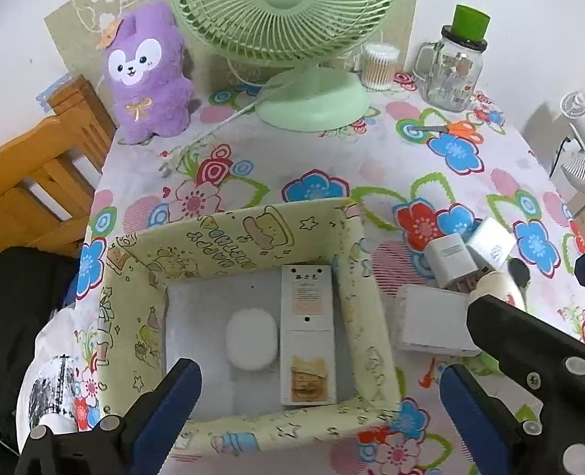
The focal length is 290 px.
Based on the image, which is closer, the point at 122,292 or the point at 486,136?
the point at 122,292

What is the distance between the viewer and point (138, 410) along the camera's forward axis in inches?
2.81

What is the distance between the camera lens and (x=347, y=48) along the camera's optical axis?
10.76 inches

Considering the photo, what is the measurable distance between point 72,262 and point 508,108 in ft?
4.152

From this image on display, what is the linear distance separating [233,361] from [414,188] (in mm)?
274

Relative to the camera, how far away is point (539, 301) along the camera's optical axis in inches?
9.52

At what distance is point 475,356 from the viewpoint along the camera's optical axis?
22.5 cm

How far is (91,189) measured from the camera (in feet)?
1.842

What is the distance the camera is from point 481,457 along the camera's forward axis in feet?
0.183

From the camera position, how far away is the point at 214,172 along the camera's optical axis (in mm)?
362

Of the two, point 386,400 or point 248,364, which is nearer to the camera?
point 386,400

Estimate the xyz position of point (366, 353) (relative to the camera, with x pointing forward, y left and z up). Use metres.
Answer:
(0.170, -0.046, -0.072)

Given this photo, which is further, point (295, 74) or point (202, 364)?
point (295, 74)

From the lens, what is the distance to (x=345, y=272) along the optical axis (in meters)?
0.208

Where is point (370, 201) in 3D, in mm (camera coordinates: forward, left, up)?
(322, -87, 42)

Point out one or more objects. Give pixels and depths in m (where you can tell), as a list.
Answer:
- wooden chair [25,184]
- pale yellow-green patterned box [244,232]: 0.218 m
- white oval case [252,339]: 0.232 m

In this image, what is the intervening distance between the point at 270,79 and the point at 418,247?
1.170 feet

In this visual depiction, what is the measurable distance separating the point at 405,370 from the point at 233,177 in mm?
287
